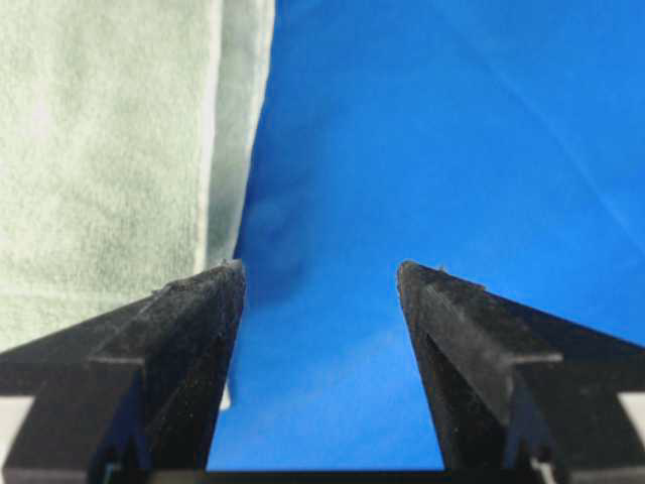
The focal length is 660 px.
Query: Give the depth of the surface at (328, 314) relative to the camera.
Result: That's 33.6 centimeters.
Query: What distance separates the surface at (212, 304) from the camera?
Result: It's 12.3 centimeters away.
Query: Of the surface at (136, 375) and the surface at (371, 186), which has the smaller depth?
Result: The surface at (136, 375), by the look of it.
